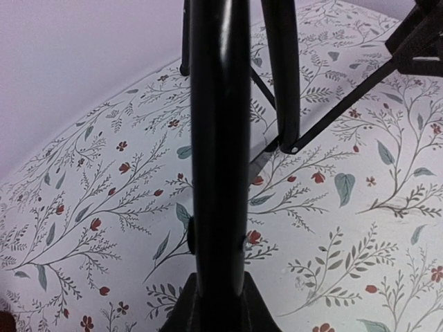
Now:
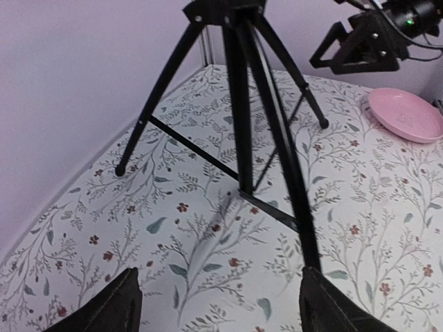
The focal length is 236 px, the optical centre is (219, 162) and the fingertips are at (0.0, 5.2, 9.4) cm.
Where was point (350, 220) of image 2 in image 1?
[439, 255]
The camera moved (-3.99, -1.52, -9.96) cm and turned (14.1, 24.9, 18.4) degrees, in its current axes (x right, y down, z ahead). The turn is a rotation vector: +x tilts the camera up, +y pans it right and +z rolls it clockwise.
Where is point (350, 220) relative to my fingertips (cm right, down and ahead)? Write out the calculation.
In image 1: (439, 255)
Lens distortion: too large to triangulate
Depth: about 27.5 cm
Right of the camera: about 17.4 cm
Down from the camera: about 7.7 cm
From the fingertips = (right, down, depth) - fingertips = (17.4, 7.7, 27.5) - (0.0, 5.2, 9.4) = (17.4, 2.5, 18.1) cm
Between the fingers? no
